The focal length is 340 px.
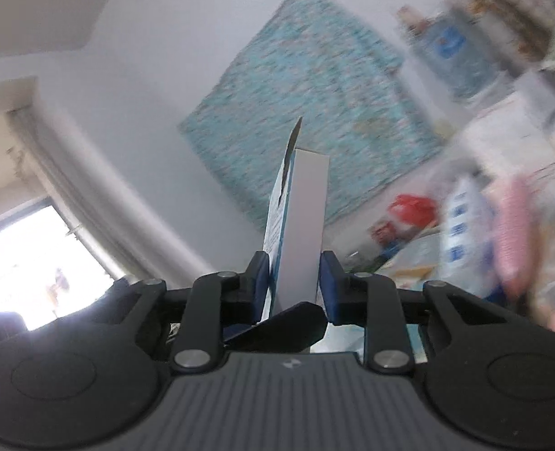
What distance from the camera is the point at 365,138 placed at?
5.651 ft

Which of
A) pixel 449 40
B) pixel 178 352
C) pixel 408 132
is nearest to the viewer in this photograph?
pixel 178 352

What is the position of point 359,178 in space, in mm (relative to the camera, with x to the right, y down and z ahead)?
(452, -257, 1815)

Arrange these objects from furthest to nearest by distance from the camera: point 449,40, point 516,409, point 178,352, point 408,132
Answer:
point 408,132, point 449,40, point 178,352, point 516,409

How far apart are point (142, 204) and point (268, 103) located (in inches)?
38.57

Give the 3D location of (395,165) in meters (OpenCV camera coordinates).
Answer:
(0.626, -0.314, 1.703)

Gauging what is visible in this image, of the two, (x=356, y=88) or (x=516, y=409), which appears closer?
(x=516, y=409)

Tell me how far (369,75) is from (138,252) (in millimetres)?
1732

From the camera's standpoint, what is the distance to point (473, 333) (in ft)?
0.21

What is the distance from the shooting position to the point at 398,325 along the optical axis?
7.2cm

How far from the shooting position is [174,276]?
82.07 inches

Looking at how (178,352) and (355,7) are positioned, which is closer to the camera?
(178,352)

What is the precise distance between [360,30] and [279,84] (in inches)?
22.10

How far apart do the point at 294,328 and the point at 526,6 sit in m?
1.73

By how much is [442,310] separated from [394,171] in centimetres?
177.2

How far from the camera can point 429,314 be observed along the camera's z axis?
0.08m

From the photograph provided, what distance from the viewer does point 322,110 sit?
177.4 cm

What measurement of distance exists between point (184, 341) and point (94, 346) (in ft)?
0.07

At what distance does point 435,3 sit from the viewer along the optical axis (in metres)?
1.28

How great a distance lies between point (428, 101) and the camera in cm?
153.1

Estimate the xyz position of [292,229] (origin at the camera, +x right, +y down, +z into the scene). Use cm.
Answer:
(0.6, 0.2, 13.3)

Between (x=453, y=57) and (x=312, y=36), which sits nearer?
(x=453, y=57)

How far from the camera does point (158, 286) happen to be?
9.3 centimetres
